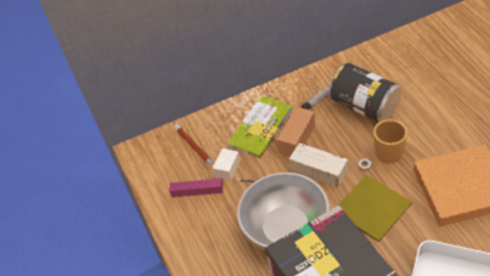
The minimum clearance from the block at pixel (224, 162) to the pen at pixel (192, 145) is 0.7 centimetres.
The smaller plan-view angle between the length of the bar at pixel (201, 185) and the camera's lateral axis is 0 deg.
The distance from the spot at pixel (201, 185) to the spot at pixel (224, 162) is 5.5 centimetres.
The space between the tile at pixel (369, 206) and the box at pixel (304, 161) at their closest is 2.3 centimetres.
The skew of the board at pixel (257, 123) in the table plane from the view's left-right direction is 60 deg.
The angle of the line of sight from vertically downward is 41 deg.
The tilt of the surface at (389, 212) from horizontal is 0 deg.
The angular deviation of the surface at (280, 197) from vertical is 54 deg.
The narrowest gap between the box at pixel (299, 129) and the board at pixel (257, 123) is 2.0 centimetres.
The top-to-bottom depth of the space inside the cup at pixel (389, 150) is 5.2 centimetres.
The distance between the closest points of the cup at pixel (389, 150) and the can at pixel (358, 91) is 2.7 centimetres.
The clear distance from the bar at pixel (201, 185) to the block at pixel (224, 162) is 1.1 centimetres.
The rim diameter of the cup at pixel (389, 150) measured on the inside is 4.9 centimetres.
